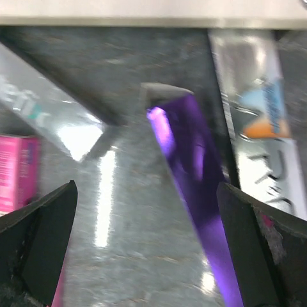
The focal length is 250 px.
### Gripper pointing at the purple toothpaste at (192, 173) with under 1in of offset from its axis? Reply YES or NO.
NO

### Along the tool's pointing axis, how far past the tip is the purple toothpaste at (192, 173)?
Roughly 37mm

